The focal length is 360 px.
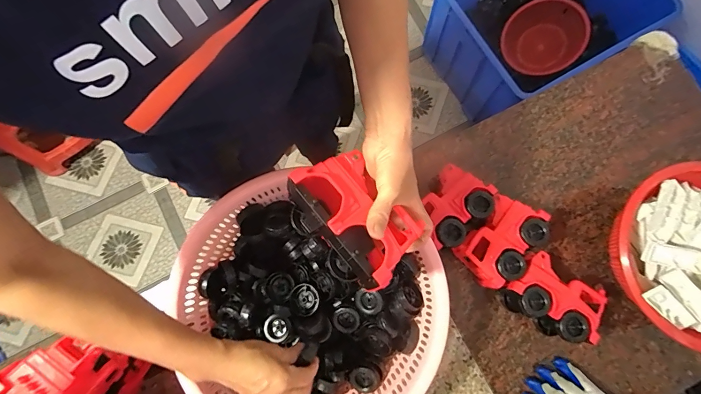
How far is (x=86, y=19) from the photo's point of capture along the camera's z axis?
0.179m

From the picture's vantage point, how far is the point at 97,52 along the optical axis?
192 mm

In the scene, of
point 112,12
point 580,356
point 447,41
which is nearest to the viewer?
point 112,12

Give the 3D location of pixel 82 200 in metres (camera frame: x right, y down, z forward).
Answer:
(-0.959, 0.011, 1.280)

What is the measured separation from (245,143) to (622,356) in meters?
0.736

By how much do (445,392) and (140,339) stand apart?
19.51 inches

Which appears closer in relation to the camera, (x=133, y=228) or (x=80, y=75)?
(x=80, y=75)

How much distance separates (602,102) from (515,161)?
22.3 centimetres

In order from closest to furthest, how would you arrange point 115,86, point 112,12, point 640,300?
point 112,12 → point 115,86 → point 640,300

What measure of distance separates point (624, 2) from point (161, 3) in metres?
1.559

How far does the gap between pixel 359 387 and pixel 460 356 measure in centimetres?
19.6

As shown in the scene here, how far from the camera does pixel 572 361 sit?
24.67 inches

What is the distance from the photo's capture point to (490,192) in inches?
23.54

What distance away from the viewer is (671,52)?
28.92 inches

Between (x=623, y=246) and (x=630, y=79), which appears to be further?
(x=630, y=79)

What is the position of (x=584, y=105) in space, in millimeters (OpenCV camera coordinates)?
(468, -183, 714)

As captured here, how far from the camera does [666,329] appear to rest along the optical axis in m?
0.543

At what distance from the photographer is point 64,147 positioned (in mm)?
1227

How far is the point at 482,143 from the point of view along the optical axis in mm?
688

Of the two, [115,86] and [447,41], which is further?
[447,41]

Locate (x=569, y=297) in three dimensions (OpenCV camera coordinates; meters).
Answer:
(0.356, 0.164, 0.581)

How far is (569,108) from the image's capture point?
2.335ft

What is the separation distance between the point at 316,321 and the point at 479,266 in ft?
0.906
